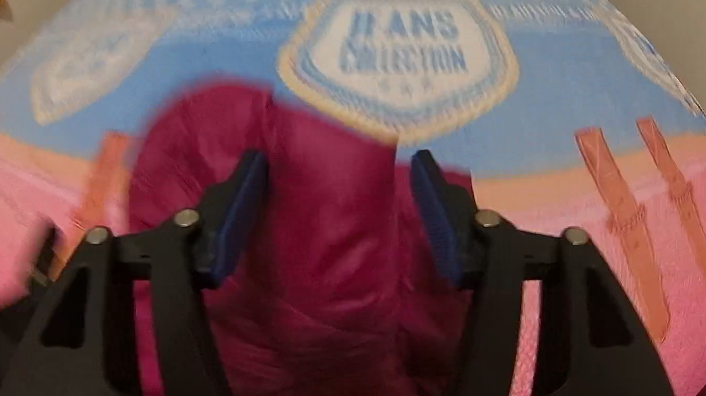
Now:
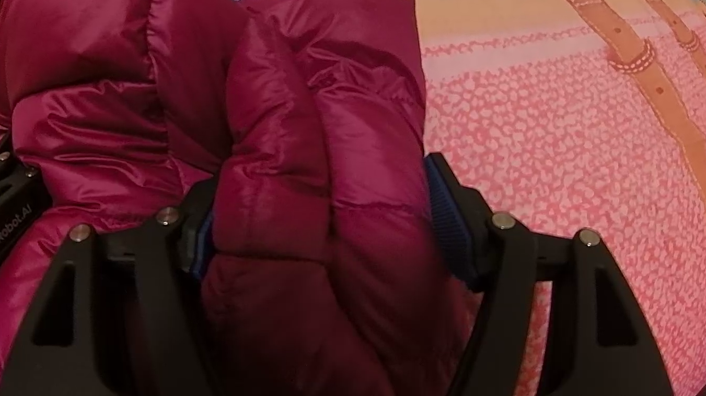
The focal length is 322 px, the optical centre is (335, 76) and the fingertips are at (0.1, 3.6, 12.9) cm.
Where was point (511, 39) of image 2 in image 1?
[548, 215]
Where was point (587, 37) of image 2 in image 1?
[597, 207]
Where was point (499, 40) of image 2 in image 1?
[539, 214]
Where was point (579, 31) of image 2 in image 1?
[593, 203]
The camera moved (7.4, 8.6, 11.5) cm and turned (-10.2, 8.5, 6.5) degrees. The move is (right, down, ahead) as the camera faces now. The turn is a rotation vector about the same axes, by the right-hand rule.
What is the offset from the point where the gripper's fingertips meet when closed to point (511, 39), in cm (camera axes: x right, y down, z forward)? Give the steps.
Match in image 1: (548, 215)
Lens distortion: too large to triangulate
Depth ~ 16.5 cm
Right of the camera ~ 10.2 cm
Down from the camera ~ -2.1 cm
Offset = (right, down, depth) - fingertips = (10.2, -2.1, 16.5) - (0.1, 3.6, 12.9) = (10.1, -5.7, 3.6) cm
Would closing now pinch that exact spot? no
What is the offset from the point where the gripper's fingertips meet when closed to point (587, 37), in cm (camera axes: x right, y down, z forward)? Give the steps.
Match in image 1: (597, 207)
Lens distortion: too large to triangulate
Depth ~ 16.3 cm
Right of the camera ~ 16.7 cm
Down from the camera ~ -2.6 cm
Offset = (right, down, depth) - fingertips = (16.7, -2.6, 16.3) - (0.1, 3.6, 12.9) = (16.6, -6.2, 3.4) cm
Would closing now pinch that exact spot? no
